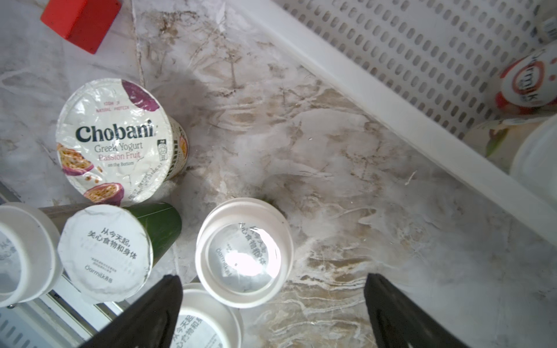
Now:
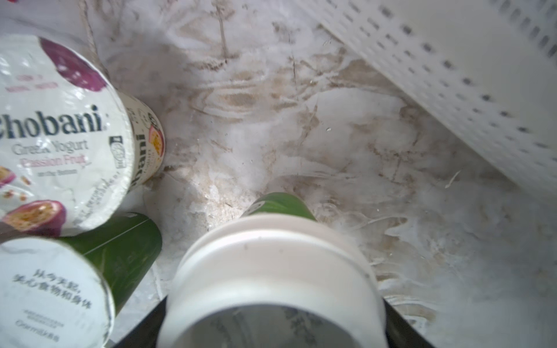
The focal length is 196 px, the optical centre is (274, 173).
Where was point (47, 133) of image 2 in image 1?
[117, 138]
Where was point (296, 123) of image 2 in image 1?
[286, 134]
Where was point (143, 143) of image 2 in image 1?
[176, 146]
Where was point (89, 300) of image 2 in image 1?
[135, 252]
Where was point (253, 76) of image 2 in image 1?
[254, 101]
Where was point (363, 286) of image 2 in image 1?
moved
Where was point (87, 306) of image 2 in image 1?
[133, 257]
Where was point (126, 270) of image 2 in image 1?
[159, 235]
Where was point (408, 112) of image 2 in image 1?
[371, 126]
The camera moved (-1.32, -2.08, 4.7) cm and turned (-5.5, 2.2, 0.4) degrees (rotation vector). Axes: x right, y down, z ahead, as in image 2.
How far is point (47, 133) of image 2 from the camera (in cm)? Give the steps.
Match in image 1: (117, 138)
Lens distortion: small
Corrected for the turn = (117, 138) rotated by (5.5, -2.2, -0.4) degrees = (100, 118)
Parallax in x = 100 − 47 = 53 px
Pixels from centre = 100 − 274 = -174 px
Depth = (focal length × move right − pixels from centre × move ahead) ÷ parallax = (196 × (-1.32) − (-174) × 4.7) ÷ 53 = (-258.72 − (-817.8)) ÷ 53 = 559.08 ÷ 53 = 10.5 cm
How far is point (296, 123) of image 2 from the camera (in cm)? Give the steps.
Match in image 1: (286, 134)
Lens distortion: small
Corrected for the turn = (286, 134) rotated by (5.5, -2.2, -0.4) degrees = (278, 114)
Parallax in x = 278 − 296 = -18 px
Pixels from centre = 278 − 274 = 4 px
Depth = (focal length × move right − pixels from centre × move ahead) ÷ parallax = (196 × (-1.32) − 4 × 4.7) ÷ (-18) = (-258.72 − 18.8) ÷ (-18) = -277.52 ÷ (-18) = 15.4 cm
